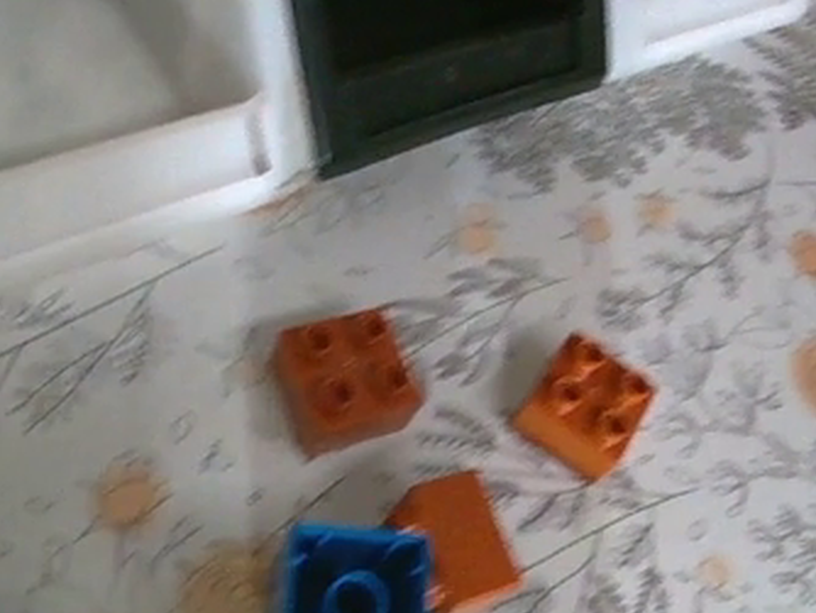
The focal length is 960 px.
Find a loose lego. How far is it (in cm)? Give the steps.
Pixel: (582, 406)
Edges: (555, 456), (618, 360)
Apparent size = √((618 − 555)² + (456 − 360)²) = 115 px
Physical size ≈ 3.4 cm
Depth = focal length × physical size / apparent size = 960 × 3.4 / 115 = 28.4 cm
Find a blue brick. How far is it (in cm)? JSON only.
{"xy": [350, 609], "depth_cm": 20.9}
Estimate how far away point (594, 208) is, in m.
0.344
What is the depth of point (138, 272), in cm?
27.5
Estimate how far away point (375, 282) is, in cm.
29.9
